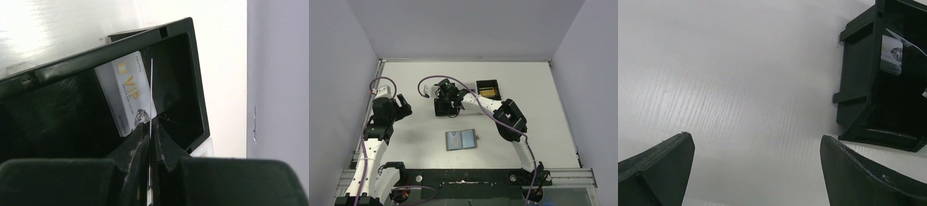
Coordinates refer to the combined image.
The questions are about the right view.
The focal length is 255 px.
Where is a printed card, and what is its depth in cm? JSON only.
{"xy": [891, 56], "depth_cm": 37.5}
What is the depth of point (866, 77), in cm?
28.3
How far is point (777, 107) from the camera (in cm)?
32.3
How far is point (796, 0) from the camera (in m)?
0.35
